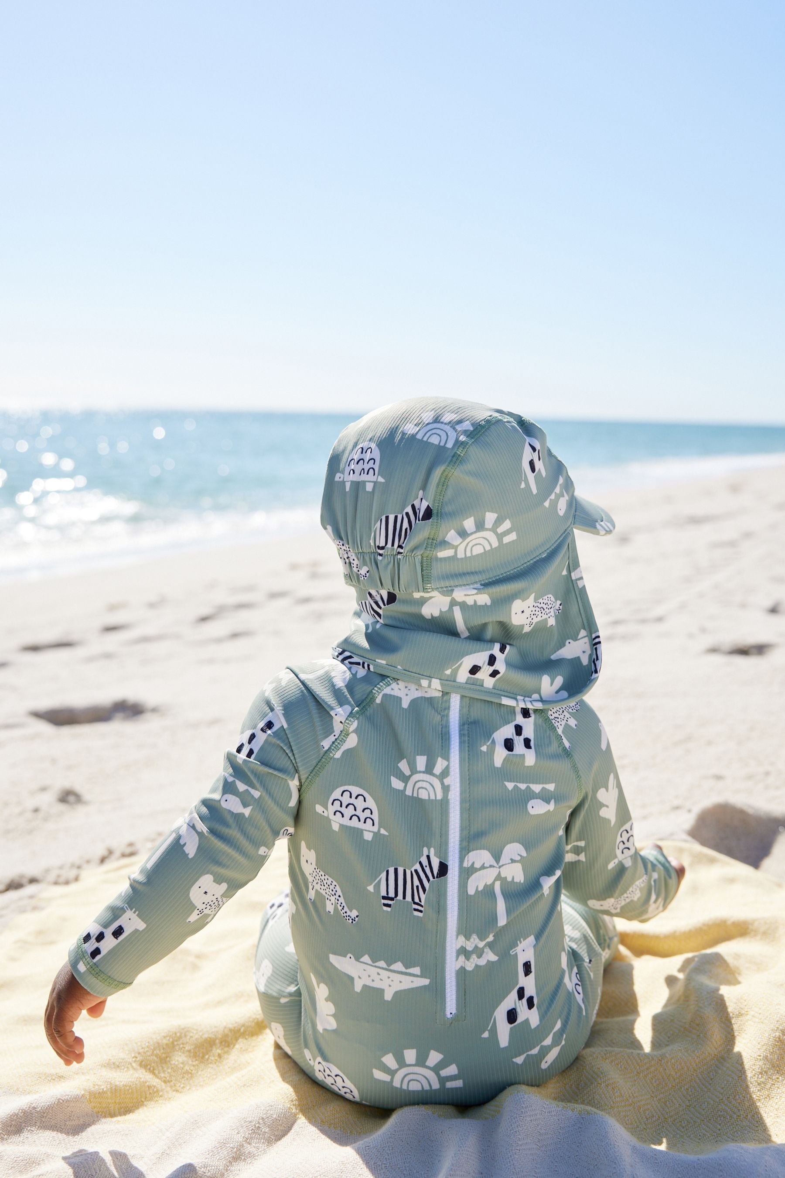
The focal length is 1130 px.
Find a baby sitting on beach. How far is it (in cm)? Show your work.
Pixel: (417, 787)
Opposite edges: (340, 1093), (511, 416)
Apparent span = √((511 - 340)² + (1093 - 416)²) = 698 px
True span ≈ 45.7 cm
Distance = focal length × true span / apparent span = 1130 × 45.7 / 698 = 74.0 cm
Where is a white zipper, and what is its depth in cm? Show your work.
Pixel: (452, 854)
Opposite edges: (450, 1017), (457, 694)
Apparent span = √((457 - 450)² + (1017 - 694)²) = 323 px
True span ≈ 20.7 cm
Distance = focal length × true span / apparent span = 1130 × 20.7 / 323 = 72.4 cm
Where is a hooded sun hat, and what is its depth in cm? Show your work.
Pixel: (462, 553)
Opposite edges: (380, 409), (552, 703)
Apparent span = √((552 - 380)² + (703 - 409)²) = 341 px
True span ≈ 21.9 cm
Distance = focal length × true span / apparent span = 1130 × 21.9 / 341 = 72.6 cm
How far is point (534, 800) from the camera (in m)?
0.74
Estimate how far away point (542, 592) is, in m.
0.75
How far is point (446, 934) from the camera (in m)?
0.73
